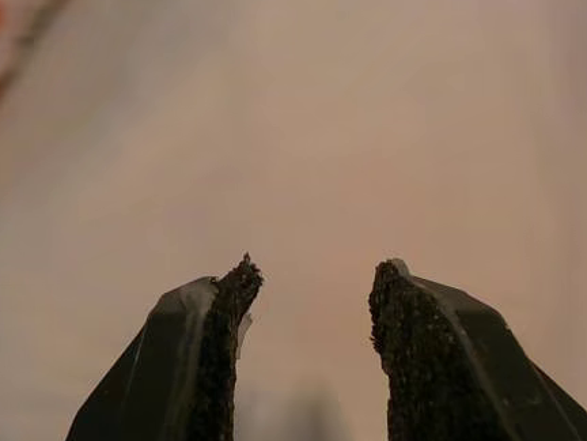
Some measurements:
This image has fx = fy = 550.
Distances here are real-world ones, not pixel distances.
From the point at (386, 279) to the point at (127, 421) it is 6cm.
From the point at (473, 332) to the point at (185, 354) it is 4cm.
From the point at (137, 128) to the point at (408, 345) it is 24cm.
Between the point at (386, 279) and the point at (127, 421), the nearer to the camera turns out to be the point at (127, 421).
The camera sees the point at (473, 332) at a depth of 7cm.
